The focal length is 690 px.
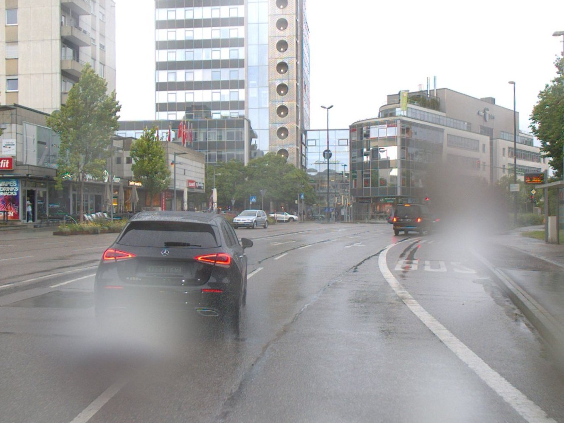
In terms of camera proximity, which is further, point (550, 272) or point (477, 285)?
point (550, 272)

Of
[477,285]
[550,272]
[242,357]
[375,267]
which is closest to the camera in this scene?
[242,357]

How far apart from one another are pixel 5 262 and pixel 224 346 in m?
12.3

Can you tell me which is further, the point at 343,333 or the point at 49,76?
the point at 49,76

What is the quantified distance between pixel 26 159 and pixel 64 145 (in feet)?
9.52

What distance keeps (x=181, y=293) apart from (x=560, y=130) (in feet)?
52.9

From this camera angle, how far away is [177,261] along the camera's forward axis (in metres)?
7.48

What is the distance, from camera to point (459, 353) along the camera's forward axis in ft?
24.4

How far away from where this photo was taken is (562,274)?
17010 millimetres

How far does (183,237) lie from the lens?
7.53m

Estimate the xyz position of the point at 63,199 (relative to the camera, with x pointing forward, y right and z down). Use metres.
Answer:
(54.14, -17.27, -0.90)

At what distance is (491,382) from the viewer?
632 cm

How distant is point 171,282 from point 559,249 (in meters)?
23.2

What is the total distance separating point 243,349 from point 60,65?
61.2 meters

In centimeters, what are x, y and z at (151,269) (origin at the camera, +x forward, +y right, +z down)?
(744, -142, 60)

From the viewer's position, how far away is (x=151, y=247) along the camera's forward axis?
742 centimetres

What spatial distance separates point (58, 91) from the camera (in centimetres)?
6351

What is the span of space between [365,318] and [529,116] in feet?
43.5

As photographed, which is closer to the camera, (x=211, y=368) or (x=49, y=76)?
(x=211, y=368)

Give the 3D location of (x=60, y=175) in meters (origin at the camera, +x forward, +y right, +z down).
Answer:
(46.88, -15.23, -2.38)

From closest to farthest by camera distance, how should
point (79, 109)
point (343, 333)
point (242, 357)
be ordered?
point (242, 357)
point (343, 333)
point (79, 109)

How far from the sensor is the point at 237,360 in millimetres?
7186

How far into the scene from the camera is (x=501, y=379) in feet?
21.2
